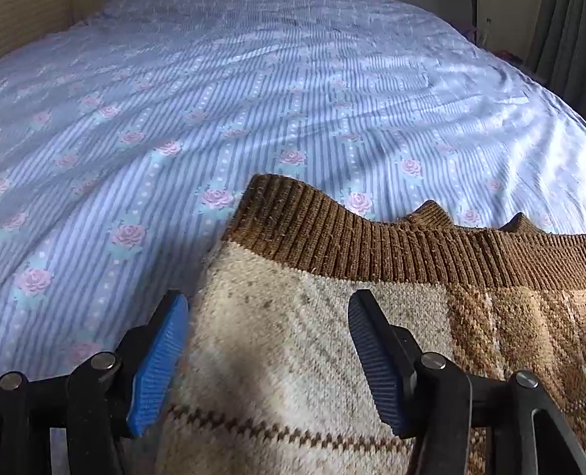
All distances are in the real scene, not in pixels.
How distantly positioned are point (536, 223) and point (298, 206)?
0.246m

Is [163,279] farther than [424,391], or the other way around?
[163,279]

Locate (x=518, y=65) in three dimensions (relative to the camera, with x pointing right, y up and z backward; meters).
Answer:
(1.428, 1.015, -1.540)

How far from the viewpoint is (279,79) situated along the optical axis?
0.402 metres

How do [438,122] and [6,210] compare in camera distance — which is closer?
[6,210]

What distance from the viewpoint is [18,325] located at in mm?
143

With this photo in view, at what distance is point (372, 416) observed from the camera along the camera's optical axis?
0.122 metres

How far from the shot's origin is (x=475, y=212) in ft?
0.852

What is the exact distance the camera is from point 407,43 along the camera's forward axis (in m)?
0.780

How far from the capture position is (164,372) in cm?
8.6

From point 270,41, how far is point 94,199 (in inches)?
19.08

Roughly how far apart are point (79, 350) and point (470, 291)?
0.688ft

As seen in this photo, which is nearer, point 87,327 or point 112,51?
point 87,327

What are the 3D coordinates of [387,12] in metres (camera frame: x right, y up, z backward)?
(0.360, 0.797, -0.983)

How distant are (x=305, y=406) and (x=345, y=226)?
0.099 m

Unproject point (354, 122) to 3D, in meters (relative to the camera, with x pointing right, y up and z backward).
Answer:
(0.066, 0.119, -0.334)

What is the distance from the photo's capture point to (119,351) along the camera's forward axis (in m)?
0.078

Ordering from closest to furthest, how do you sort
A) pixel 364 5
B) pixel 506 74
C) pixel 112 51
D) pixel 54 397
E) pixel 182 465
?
1. pixel 54 397
2. pixel 182 465
3. pixel 112 51
4. pixel 506 74
5. pixel 364 5

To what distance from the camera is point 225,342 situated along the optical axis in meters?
0.130

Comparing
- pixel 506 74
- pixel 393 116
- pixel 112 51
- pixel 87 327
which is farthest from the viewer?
pixel 506 74

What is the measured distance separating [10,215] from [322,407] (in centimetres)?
25.2

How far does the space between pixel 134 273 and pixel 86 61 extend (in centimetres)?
49.6

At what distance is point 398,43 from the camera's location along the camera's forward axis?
748 mm
